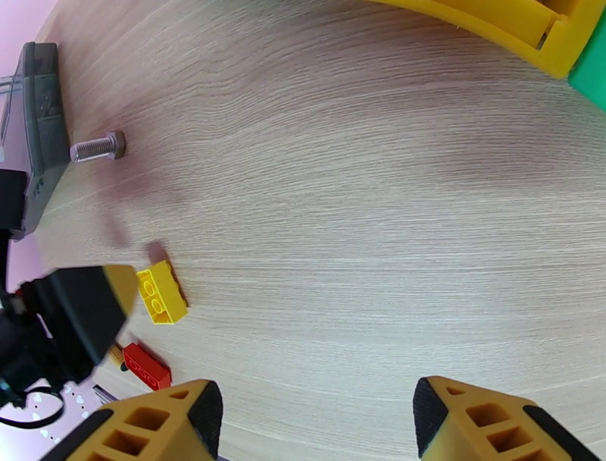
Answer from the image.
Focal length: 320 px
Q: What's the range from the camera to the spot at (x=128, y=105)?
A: About 21.1 centimetres
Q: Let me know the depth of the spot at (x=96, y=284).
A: About 14.8 centimetres
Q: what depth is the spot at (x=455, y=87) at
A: About 12.5 centimetres
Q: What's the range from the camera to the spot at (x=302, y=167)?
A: About 17.0 centimetres
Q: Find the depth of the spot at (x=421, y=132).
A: About 13.9 centimetres
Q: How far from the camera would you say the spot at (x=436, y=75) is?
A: About 12.7 centimetres
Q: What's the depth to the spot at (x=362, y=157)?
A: About 15.5 centimetres
